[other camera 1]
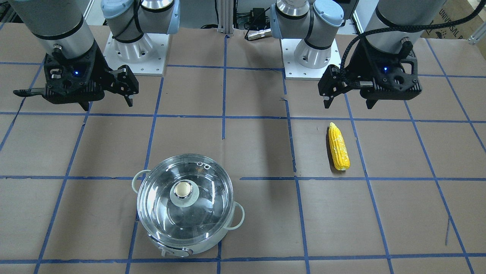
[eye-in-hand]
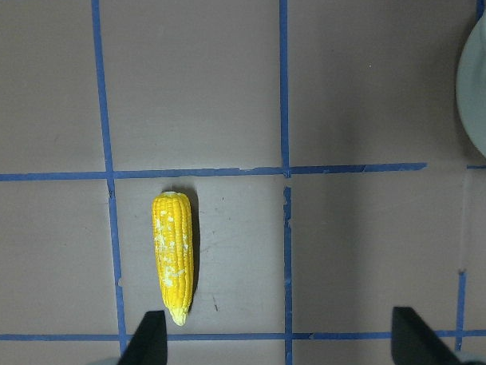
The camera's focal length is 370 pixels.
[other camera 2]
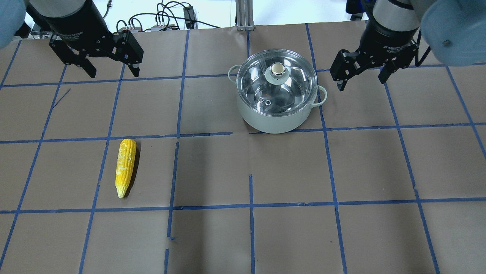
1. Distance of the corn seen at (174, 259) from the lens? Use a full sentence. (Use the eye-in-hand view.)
In camera coordinates, the corn seen at (174, 259) has a depth of 0.466 metres.
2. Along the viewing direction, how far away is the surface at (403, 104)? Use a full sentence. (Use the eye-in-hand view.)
Along the camera's viewing axis, the surface at (403, 104) is 0.469 metres out.
